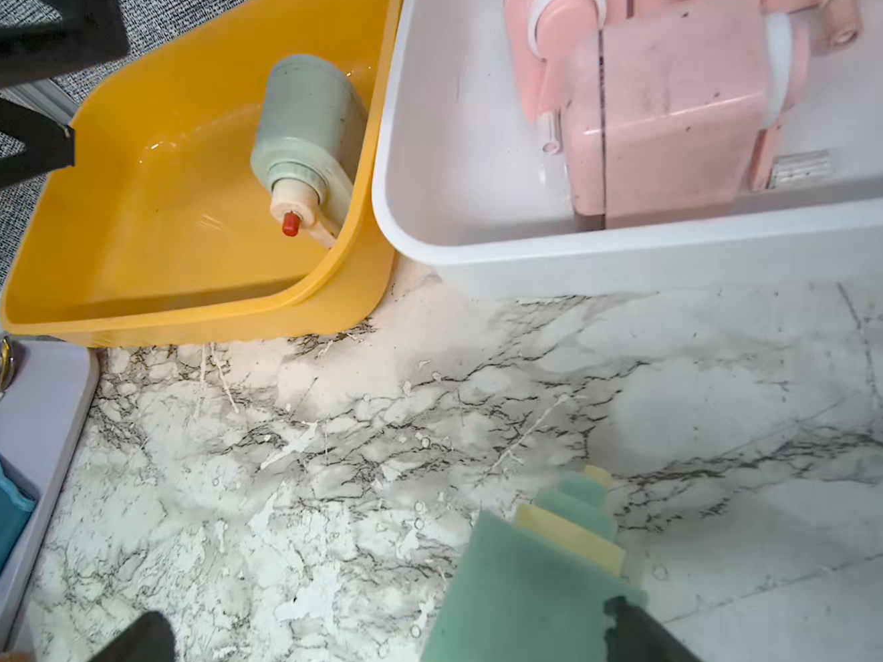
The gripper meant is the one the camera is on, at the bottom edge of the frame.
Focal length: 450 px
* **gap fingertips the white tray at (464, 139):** 27.3 cm.
